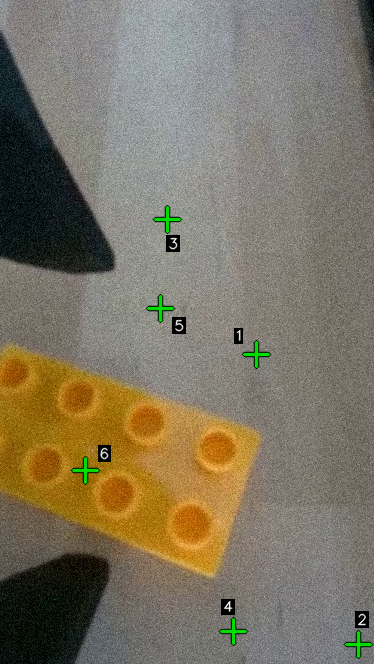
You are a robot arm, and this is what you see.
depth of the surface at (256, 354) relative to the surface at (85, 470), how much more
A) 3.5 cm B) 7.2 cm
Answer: A
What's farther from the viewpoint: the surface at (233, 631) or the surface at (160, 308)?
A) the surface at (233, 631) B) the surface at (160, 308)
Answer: B
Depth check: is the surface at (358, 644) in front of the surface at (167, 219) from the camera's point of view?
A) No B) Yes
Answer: B
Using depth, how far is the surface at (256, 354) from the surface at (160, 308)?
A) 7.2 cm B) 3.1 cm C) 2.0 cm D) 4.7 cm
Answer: B
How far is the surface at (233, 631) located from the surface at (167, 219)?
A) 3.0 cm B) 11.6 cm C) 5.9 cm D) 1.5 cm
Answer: B
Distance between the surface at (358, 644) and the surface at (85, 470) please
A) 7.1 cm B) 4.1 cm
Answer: A
